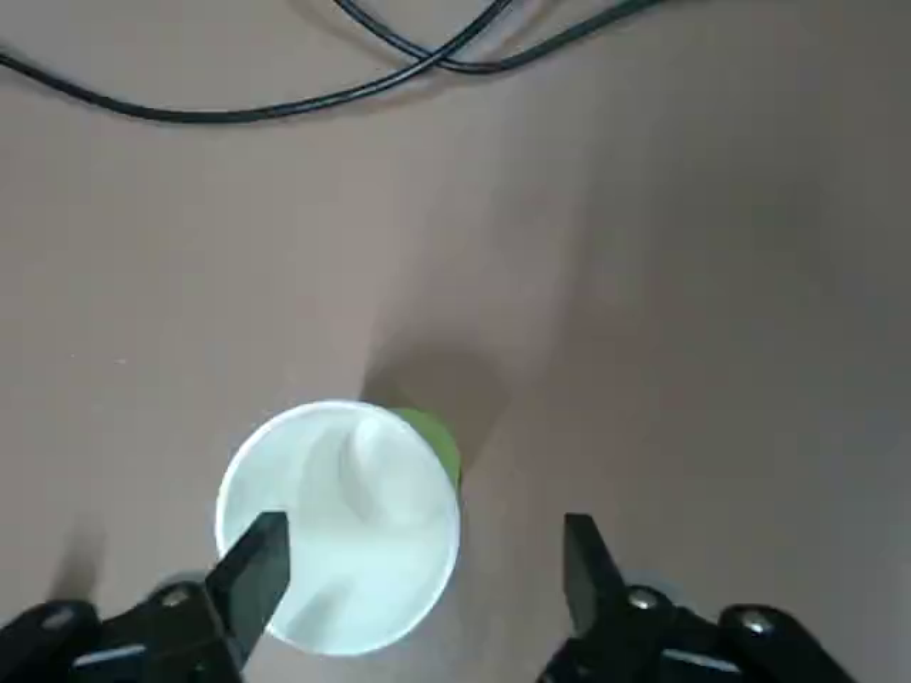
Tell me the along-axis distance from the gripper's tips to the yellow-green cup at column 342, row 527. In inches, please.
2.5 in.
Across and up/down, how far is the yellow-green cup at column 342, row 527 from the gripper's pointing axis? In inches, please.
1.6 in to the left / 1.2 in down.
